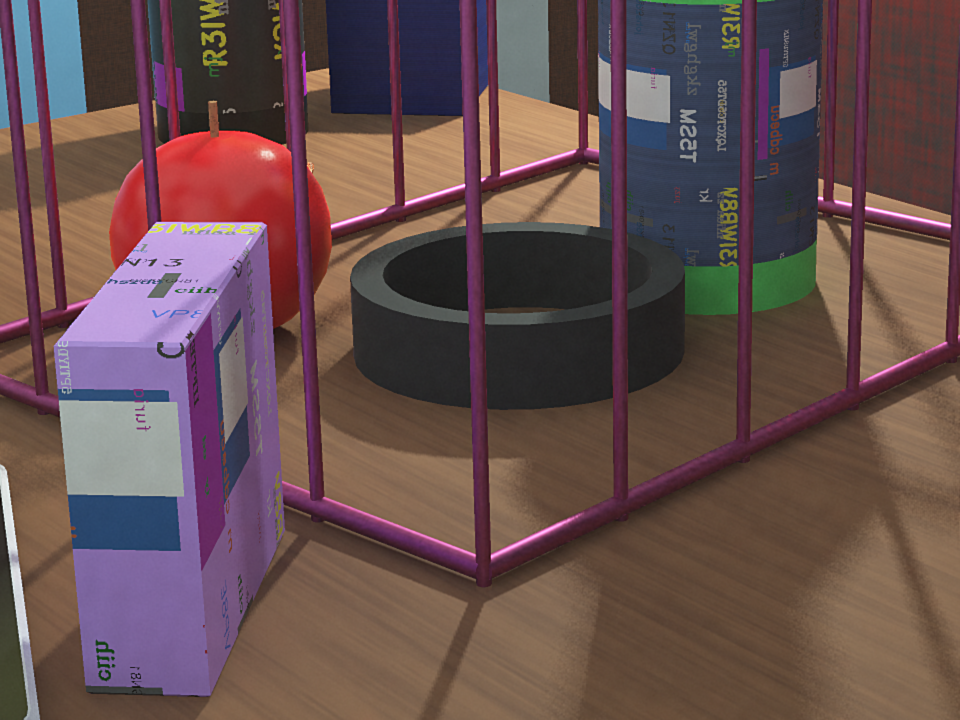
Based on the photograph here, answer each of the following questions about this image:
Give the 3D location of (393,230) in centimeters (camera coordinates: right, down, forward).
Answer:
(-2.9, -4.3, 77.5)

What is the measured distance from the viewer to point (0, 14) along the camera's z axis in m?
0.58

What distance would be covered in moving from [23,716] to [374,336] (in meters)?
0.21

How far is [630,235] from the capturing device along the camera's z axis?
0.68 metres

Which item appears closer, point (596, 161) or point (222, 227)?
point (222, 227)

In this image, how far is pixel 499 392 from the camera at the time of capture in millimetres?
615

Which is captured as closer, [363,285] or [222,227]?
[222,227]

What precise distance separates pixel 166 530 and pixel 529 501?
0.413ft

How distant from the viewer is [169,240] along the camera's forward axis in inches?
19.96

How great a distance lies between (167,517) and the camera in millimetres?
456

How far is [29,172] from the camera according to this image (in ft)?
2.81

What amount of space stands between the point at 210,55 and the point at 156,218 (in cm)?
31.3

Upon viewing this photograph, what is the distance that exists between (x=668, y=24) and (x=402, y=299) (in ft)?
0.37

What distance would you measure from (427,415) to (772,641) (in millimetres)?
155

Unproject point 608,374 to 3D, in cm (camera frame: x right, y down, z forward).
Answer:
(3.4, 0.4, 62.0)

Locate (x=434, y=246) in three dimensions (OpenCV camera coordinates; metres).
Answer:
(-0.013, -0.033, 0.681)

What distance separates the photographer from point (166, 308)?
18.22 inches

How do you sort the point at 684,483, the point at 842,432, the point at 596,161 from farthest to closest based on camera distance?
the point at 596,161, the point at 842,432, the point at 684,483

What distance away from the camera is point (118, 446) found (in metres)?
0.45

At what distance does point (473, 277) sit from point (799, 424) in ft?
0.44

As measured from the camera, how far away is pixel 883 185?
3.513ft

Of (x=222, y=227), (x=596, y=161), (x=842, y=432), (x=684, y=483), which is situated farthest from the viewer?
(x=596, y=161)

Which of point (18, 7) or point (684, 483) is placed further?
point (18, 7)
